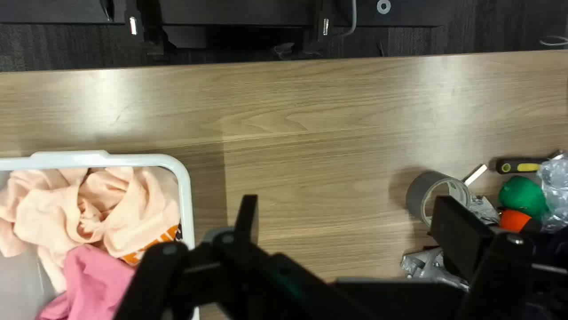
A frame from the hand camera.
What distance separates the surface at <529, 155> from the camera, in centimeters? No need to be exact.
58cm
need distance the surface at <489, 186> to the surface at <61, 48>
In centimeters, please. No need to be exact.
135cm
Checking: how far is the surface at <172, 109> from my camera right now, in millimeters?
489mm
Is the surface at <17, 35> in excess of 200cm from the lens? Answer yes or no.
no
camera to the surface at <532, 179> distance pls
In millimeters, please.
584mm
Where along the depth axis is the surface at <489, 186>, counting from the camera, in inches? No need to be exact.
23in
